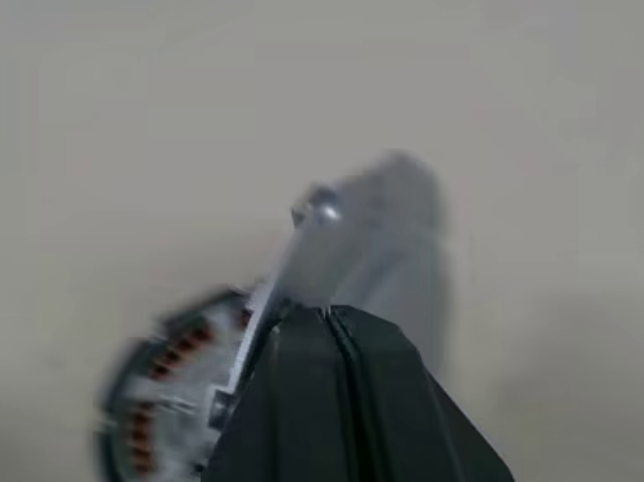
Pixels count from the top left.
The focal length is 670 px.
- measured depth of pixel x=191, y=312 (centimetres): 20.9
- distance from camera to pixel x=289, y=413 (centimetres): 6.6
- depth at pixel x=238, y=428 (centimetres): 6.7
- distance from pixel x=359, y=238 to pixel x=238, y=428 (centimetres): 5.1
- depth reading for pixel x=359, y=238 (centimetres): 11.2
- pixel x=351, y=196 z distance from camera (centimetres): 10.8
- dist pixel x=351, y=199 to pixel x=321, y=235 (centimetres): 0.9
